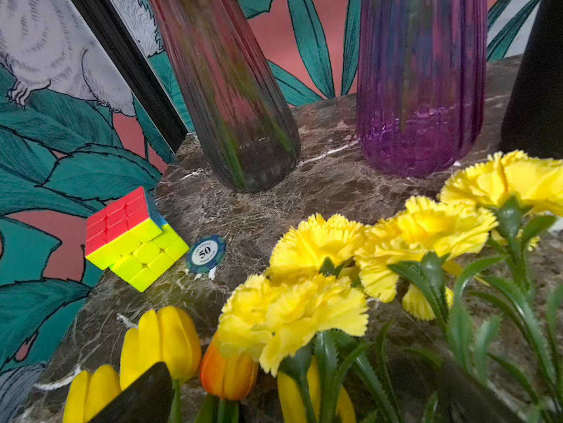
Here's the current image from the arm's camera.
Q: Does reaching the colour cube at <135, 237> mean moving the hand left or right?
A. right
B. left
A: B
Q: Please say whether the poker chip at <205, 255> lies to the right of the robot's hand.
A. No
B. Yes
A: A
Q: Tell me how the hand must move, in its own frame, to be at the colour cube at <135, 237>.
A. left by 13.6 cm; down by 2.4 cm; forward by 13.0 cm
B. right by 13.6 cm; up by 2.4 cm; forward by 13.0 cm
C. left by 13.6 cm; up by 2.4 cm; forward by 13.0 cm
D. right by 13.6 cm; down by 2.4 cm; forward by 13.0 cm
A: A
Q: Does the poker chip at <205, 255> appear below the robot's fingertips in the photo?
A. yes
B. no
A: B
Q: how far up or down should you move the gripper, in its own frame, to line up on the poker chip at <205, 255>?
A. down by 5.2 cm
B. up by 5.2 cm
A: A
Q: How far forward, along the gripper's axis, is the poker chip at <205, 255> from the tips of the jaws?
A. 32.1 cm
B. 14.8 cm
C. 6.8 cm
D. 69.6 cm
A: B
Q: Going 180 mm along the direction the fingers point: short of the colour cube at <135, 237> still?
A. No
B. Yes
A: A
